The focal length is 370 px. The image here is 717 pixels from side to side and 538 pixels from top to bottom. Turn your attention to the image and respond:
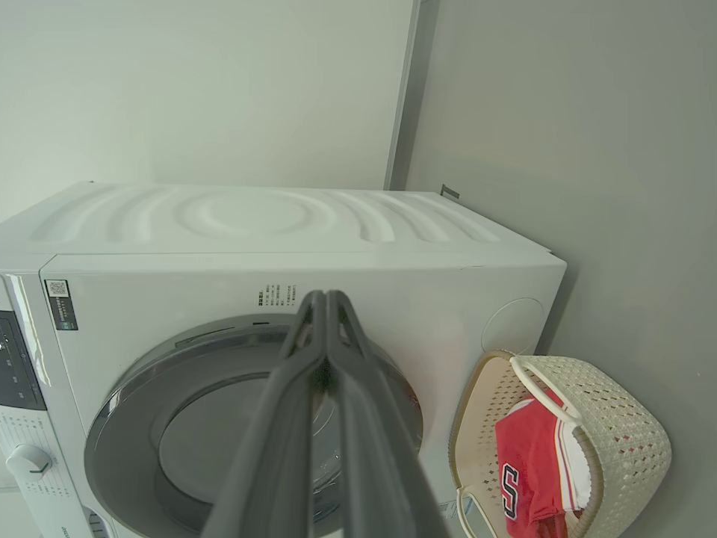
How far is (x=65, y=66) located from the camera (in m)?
0.75

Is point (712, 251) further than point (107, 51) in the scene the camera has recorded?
No

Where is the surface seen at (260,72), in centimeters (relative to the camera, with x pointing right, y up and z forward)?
(-23.6, 47.0, 88.0)

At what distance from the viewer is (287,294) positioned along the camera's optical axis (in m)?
0.45

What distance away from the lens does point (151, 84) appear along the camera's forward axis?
0.82 m

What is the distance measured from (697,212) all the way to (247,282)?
0.51 meters

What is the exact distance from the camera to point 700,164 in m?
0.44

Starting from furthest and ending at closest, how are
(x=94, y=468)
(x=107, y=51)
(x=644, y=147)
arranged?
(x=107, y=51) > (x=644, y=147) > (x=94, y=468)

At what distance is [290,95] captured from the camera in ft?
3.01

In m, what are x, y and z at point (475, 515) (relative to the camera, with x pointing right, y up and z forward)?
(0.190, -0.401, 0.581)

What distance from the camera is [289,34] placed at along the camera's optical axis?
86.8 centimetres

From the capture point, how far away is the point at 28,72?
73.6 centimetres

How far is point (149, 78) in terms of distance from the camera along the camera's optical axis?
813 mm

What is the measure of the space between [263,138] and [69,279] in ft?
2.18

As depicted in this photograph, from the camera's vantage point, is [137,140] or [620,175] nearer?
[620,175]

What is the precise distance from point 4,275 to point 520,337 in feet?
2.17

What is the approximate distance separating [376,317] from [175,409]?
29.3 cm

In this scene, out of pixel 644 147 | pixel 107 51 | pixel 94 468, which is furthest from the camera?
pixel 107 51

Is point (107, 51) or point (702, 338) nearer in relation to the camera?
point (702, 338)

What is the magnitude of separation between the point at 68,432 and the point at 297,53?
90.1 cm

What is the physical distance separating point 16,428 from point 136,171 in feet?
2.14

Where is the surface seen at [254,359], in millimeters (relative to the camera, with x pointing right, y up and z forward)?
(-129, -112, 434)

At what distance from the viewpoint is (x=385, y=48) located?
3.070 ft
